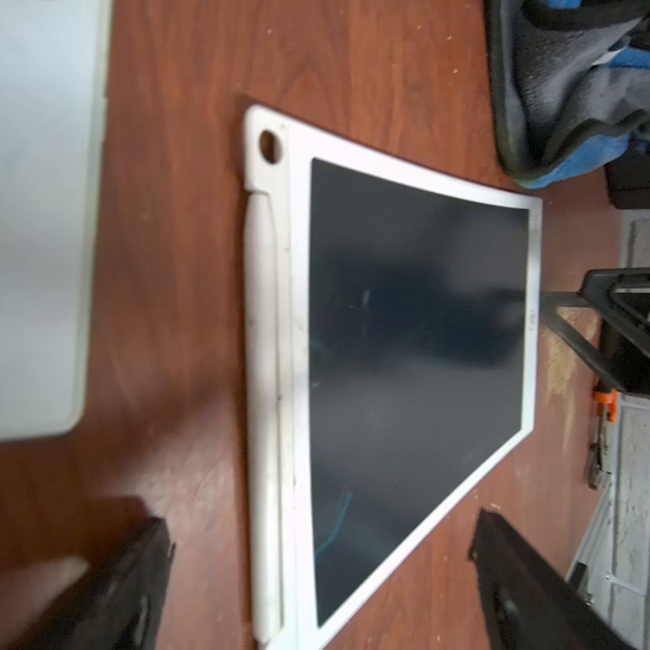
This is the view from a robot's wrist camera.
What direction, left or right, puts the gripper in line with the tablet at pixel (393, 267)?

right

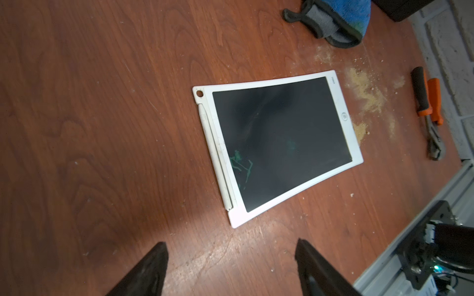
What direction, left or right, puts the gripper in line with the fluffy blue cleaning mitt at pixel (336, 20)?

right

